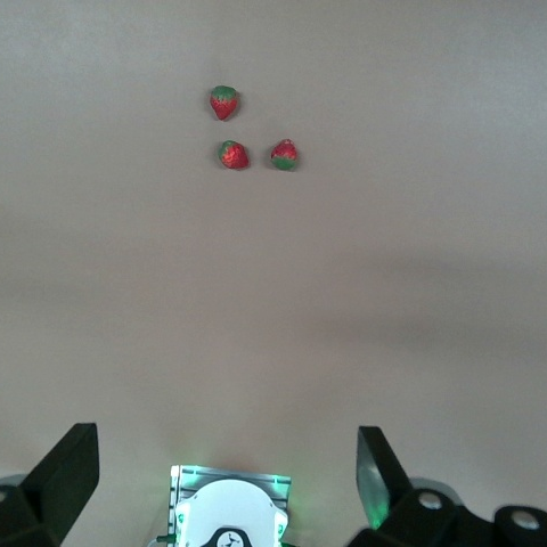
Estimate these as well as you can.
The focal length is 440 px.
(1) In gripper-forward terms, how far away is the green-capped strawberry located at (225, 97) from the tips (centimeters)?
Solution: Approx. 38.3 cm.
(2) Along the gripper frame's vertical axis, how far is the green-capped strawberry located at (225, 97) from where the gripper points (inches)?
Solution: The up/down move of the end effector in its own frame that lines it up with the green-capped strawberry located at (225, 97) is 8.9 in up.
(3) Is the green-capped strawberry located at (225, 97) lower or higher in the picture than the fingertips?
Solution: The green-capped strawberry located at (225, 97) is higher in the picture.
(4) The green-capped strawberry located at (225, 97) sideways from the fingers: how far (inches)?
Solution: For the green-capped strawberry located at (225, 97): 1.1 in left.
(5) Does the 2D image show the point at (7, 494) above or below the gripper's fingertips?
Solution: In the 2D image, the point at (7, 494) is below the gripper's fingertips.
